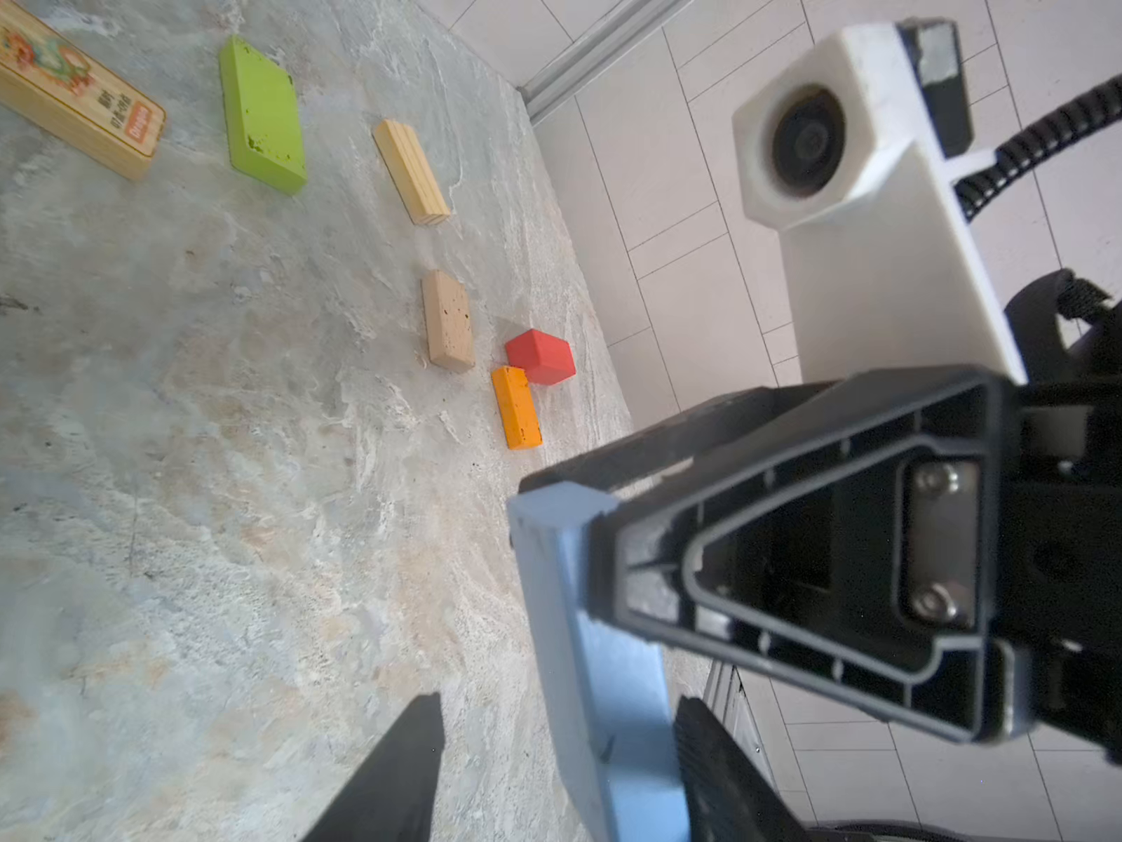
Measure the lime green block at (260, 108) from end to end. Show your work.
Physical size: about 6.6 cm
Opposite edges: (253, 48), (271, 184)
Size in the image = sqrt((271 - 253)^2 + (184 - 48)^2) = 137 px
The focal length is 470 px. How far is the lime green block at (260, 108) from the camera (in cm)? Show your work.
Depth = focal length * physical size / size in the image = 470 * 6.6 / 137 = 22.6 cm
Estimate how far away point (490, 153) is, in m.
0.465
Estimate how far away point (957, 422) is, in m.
0.087
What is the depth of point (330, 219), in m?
0.268
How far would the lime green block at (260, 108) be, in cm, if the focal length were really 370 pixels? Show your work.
Depth = focal length * physical size / size in the image = 370 * 6.6 / 137 = 17.8 cm
